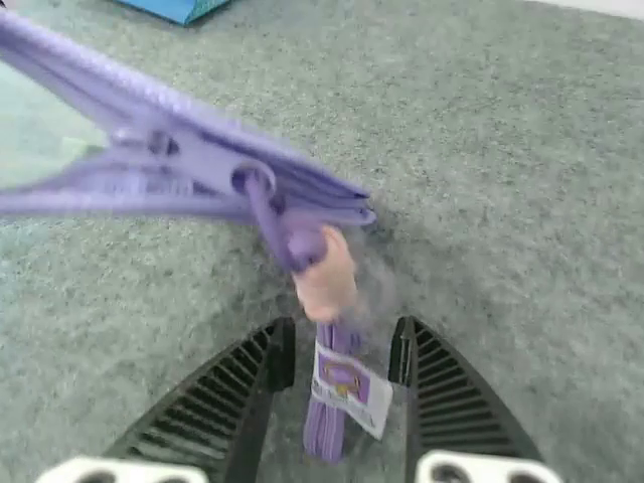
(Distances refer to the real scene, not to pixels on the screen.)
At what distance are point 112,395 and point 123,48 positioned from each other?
33.3cm

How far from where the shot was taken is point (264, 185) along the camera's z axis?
9.9 cm

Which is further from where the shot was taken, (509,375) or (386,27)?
(386,27)

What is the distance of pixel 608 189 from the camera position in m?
0.262

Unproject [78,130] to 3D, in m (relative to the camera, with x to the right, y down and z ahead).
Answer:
(-0.199, -0.088, 0.359)

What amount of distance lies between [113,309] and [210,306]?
0.189 feet

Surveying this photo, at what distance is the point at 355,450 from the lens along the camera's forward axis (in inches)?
7.87

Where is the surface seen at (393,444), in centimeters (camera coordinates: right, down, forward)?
(2.7, 8.9, 20.0)

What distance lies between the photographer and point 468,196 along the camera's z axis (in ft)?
0.893

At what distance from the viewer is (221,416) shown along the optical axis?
87 millimetres

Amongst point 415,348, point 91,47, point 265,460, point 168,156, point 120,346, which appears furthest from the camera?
point 91,47

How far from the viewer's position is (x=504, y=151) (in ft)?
0.949

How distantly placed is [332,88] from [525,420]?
0.855ft

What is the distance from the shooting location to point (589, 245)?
243mm

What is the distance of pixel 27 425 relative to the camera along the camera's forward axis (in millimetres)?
225

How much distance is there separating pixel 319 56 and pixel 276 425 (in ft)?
0.946

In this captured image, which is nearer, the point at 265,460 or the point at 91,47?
the point at 265,460

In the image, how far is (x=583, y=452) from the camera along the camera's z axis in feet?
0.617

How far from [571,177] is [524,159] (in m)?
0.029

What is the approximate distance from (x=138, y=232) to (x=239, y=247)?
7.0 cm

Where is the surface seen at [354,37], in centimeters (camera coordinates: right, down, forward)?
(1.9, -17.2, 38.3)

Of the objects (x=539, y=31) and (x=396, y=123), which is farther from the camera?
(x=539, y=31)

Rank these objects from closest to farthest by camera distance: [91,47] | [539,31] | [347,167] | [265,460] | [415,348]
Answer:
1. [415,348]
2. [265,460]
3. [347,167]
4. [539,31]
5. [91,47]
